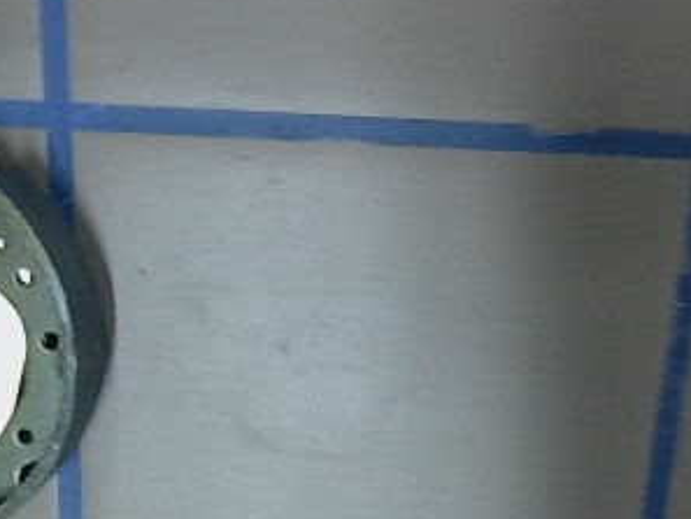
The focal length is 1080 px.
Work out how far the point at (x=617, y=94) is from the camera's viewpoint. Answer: Looks like 430 millimetres.
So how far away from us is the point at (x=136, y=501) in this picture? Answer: About 477 millimetres from the camera.
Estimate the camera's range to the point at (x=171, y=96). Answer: 446 millimetres or so.
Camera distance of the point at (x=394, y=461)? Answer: Around 464 millimetres.
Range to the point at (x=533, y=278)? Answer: Approximately 446 millimetres.
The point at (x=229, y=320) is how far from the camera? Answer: Around 460 millimetres.
